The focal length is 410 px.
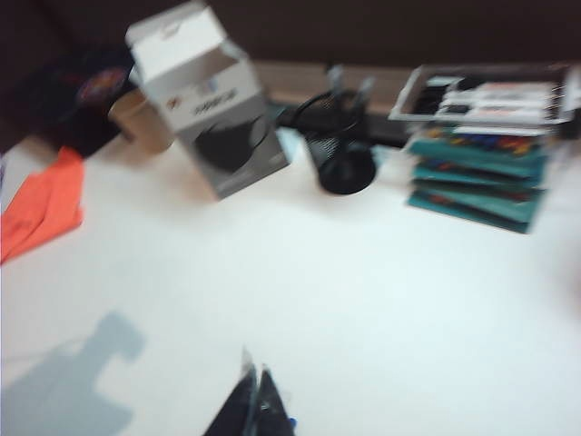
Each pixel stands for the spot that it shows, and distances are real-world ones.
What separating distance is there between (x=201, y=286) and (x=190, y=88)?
0.773 feet

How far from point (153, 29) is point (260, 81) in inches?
8.96

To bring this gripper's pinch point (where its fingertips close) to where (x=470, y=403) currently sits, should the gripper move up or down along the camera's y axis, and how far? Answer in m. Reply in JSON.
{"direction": "down", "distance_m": 0.110}

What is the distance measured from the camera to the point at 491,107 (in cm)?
44.2

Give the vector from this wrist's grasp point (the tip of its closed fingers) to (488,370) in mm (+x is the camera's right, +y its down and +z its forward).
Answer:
(166, 88, 242)

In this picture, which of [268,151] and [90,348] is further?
[268,151]

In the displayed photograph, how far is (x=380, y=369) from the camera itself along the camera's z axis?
36.6 centimetres

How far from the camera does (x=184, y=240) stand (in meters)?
0.565

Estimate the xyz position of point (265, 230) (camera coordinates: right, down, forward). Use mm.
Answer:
(-39, 17, 529)

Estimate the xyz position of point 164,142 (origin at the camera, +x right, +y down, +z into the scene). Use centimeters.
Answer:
(-23.3, -13.2, 73.5)

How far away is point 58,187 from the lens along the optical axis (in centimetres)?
75.7

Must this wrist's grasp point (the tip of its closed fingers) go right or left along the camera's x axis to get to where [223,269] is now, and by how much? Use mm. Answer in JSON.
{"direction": "left", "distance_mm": 79}

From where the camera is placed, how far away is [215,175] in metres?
0.571

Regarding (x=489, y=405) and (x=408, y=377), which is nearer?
(x=489, y=405)

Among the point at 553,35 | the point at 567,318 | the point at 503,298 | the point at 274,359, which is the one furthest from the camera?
the point at 553,35

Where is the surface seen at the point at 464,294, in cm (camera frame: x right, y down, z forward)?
(15.8, 7.3, 38.8)

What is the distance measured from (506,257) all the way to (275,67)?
50.7cm

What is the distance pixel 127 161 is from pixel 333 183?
43.2 cm

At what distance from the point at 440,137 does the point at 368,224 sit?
129 mm

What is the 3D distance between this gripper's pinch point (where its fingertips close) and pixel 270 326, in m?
0.344

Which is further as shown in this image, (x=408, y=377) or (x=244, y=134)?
(x=244, y=134)

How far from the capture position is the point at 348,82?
2.157 ft

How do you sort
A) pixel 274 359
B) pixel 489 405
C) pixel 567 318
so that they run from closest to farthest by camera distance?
pixel 489 405
pixel 567 318
pixel 274 359

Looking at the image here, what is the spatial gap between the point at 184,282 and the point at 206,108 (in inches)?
8.48

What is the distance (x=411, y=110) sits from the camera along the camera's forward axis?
1.559 ft

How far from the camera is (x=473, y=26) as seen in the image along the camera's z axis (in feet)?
1.655

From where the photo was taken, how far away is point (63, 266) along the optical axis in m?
0.610
